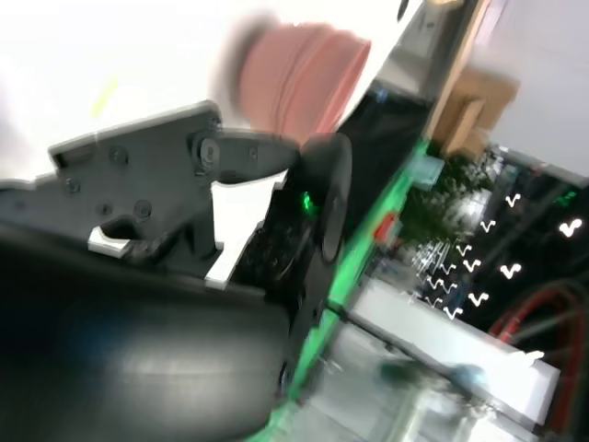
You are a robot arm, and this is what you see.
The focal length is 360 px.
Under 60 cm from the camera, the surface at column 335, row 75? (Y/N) Y
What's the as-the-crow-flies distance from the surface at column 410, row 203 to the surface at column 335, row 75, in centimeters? 339.0 cm
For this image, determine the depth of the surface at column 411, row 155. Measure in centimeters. 105.4 cm
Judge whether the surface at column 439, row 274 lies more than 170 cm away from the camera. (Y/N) Y
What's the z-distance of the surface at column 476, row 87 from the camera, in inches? 77.2 in
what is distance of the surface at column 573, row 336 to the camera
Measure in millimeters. 2724 mm
